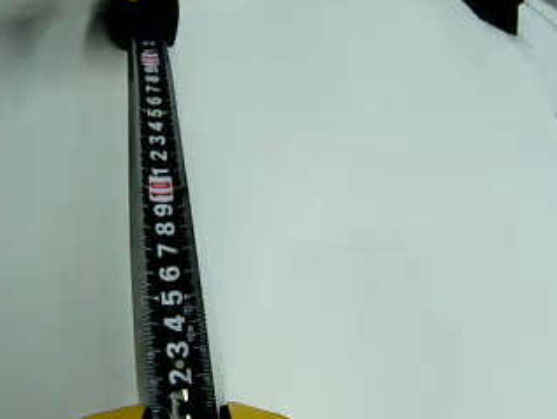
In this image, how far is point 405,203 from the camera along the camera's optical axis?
0.623 ft

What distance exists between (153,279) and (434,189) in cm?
15.7

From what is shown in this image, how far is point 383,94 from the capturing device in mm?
229

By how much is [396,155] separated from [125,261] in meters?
0.154

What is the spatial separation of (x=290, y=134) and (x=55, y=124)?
0.425 ft

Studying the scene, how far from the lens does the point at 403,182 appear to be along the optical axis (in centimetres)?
19.6

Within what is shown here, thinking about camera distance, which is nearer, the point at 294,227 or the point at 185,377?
the point at 185,377

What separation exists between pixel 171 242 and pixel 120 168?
0.056 meters

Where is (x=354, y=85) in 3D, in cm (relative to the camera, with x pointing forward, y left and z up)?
(22.7, -5.1, 7.8)

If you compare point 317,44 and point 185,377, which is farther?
point 317,44

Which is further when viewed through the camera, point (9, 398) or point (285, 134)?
point (285, 134)

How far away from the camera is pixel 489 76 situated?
0.278 meters

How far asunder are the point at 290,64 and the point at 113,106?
11.3 centimetres

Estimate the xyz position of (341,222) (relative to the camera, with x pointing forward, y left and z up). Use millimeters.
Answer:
(176, -30, -6)

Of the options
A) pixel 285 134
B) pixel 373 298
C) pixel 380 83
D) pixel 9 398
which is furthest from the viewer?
pixel 380 83

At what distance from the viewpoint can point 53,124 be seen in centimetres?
17.3

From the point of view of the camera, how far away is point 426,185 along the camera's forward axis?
7.82 inches

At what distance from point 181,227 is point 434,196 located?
0.139 metres

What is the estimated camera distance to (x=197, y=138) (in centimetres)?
18.4

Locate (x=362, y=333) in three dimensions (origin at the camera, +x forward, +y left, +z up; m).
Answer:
(0.152, -0.038, -0.052)

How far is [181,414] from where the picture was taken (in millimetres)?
104

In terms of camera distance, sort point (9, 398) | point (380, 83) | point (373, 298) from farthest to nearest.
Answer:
point (380, 83)
point (373, 298)
point (9, 398)

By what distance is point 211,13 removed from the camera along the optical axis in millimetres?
245
